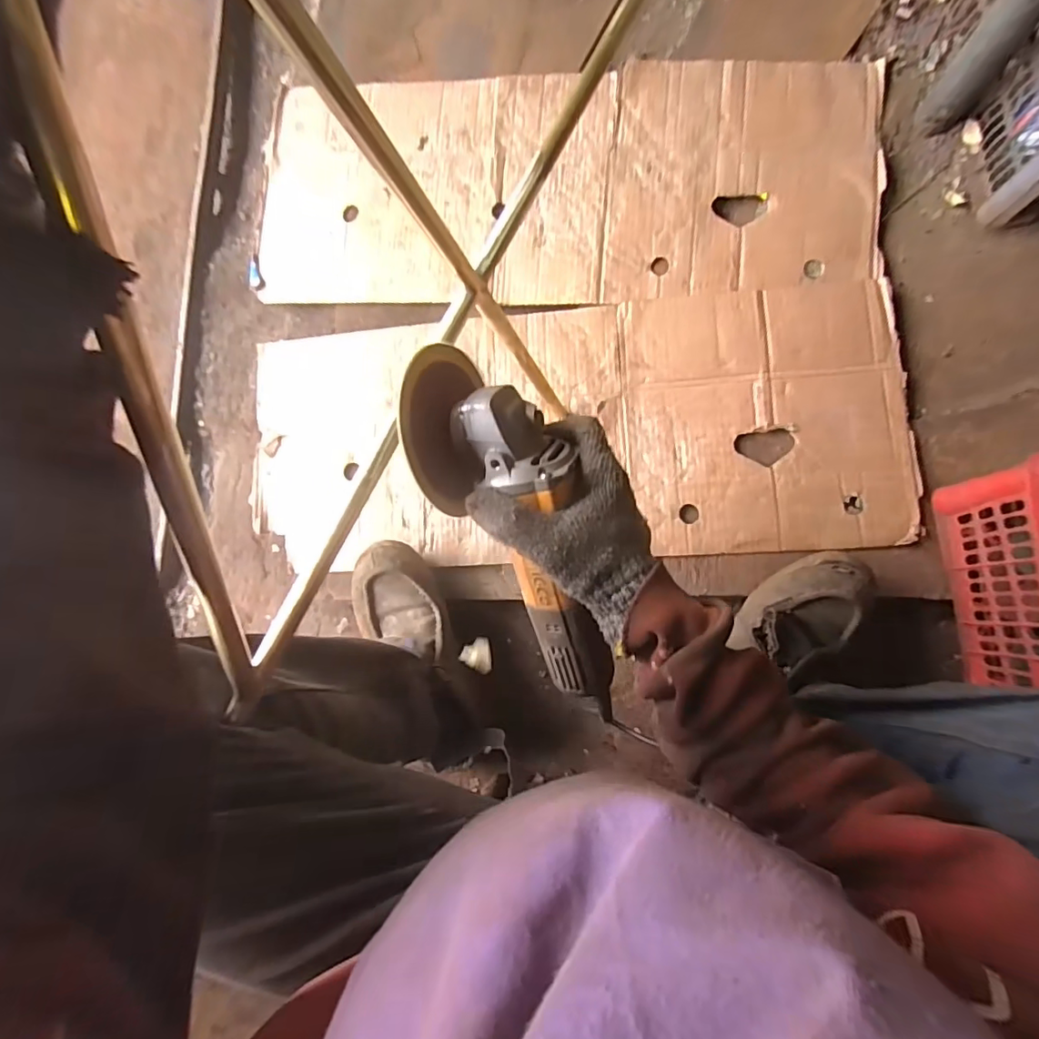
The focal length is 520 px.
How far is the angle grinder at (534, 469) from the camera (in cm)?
40.1
